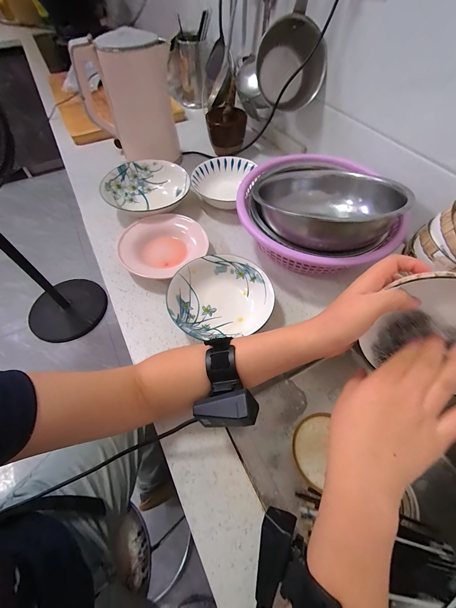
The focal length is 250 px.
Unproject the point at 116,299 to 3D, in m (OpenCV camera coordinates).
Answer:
(-0.206, -0.009, 0.461)

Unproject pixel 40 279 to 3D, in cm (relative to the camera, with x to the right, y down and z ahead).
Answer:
(-82.0, -10.7, 108.9)

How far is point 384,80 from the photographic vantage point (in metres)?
0.48

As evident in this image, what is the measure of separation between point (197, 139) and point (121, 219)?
1.397ft

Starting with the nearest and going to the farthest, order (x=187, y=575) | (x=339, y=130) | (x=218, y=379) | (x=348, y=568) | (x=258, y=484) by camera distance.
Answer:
1. (x=348, y=568)
2. (x=218, y=379)
3. (x=258, y=484)
4. (x=339, y=130)
5. (x=187, y=575)

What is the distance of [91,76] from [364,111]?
2.718ft

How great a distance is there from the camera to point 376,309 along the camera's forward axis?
0.23 meters

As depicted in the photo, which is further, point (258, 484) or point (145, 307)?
point (145, 307)

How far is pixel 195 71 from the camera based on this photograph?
0.89m

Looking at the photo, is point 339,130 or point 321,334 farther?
point 339,130

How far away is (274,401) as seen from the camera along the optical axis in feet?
1.77

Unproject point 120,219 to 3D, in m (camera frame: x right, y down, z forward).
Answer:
(-0.239, -0.190, 0.556)

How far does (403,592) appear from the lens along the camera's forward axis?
38.9 cm

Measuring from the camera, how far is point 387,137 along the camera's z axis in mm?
536

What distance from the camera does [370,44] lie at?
0.45m

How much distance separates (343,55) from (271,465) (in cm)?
82.0

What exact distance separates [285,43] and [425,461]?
2.554ft

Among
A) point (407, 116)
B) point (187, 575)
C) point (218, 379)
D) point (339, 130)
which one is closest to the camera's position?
point (218, 379)

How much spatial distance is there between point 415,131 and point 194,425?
0.70 meters

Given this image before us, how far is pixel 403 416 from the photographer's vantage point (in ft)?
0.73

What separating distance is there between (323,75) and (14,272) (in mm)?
1736

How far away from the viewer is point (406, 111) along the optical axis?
495 mm

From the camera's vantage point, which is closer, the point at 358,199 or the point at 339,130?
the point at 358,199
